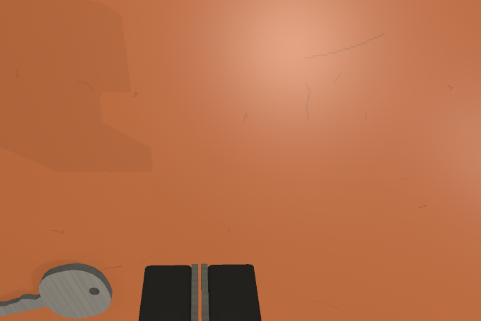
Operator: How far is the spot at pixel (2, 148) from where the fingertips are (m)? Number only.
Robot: 0.072
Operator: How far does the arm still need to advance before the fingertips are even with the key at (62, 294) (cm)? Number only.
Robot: 2.7
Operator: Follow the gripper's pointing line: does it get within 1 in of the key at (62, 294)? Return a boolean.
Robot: False
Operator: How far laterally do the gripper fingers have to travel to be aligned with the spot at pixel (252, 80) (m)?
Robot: 0.016 to the right
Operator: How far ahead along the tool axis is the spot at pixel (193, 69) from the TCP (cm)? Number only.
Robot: 3.2
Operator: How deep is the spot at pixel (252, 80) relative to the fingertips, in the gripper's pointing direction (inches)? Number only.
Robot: 1.3
